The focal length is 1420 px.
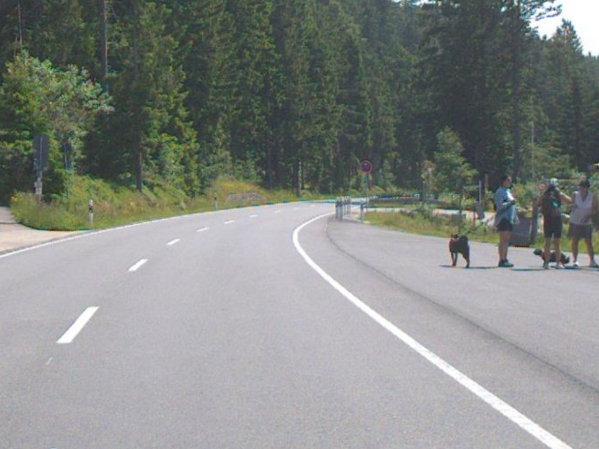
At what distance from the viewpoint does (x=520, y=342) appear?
553 inches

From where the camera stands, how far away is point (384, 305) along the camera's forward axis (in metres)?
18.1

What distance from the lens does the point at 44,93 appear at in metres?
59.5

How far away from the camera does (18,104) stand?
58.0m

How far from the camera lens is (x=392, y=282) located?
73.4 feet

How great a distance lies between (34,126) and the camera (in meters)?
58.3

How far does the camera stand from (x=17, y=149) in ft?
187

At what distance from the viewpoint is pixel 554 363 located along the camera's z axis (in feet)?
40.6

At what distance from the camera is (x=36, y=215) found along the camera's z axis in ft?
172
